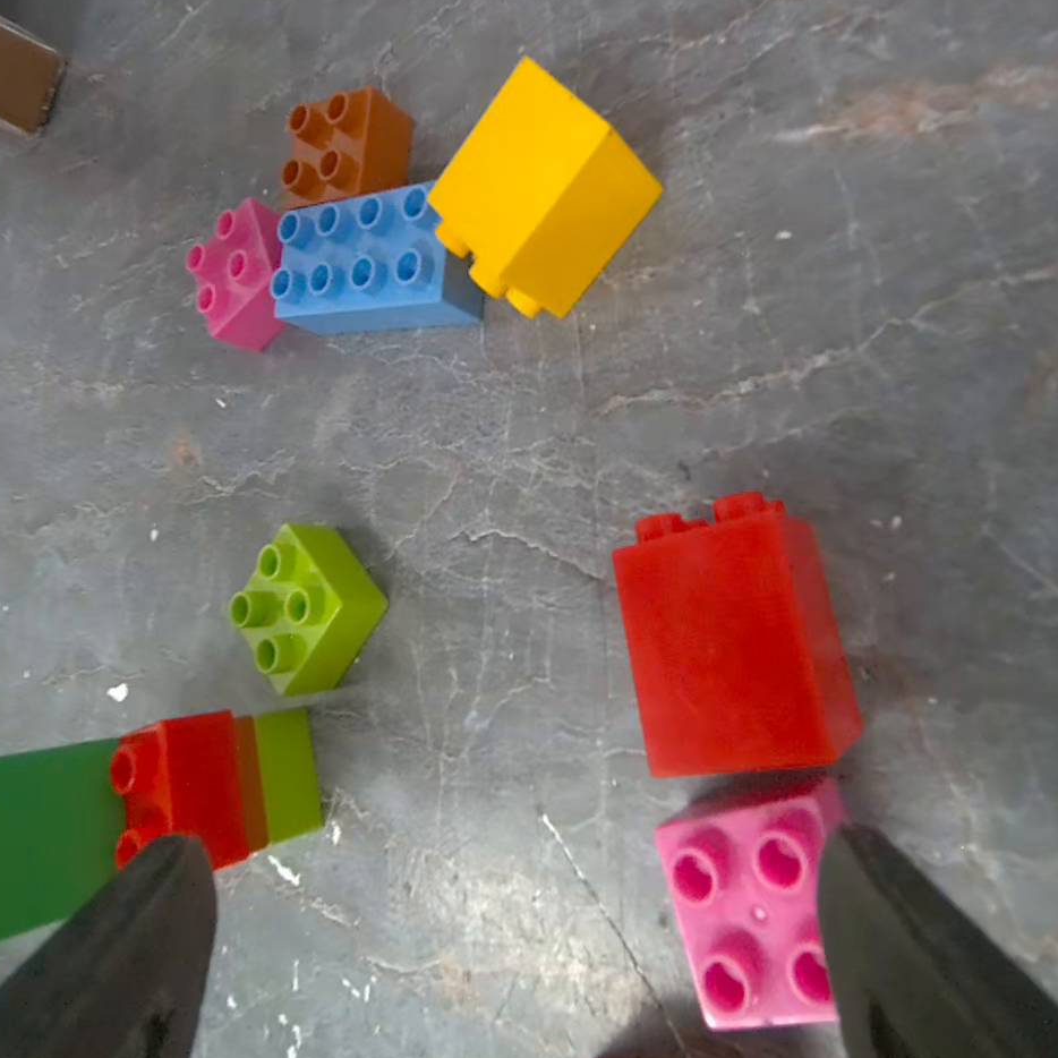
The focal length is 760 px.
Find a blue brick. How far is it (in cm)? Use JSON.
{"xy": [365, 271], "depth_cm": 20.8}
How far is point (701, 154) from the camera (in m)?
0.182
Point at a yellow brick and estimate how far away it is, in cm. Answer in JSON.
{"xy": [546, 190], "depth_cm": 16.6}
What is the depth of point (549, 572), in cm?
18.7
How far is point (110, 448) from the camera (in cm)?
30.0
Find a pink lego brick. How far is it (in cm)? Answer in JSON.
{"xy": [742, 851], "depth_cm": 13.7}
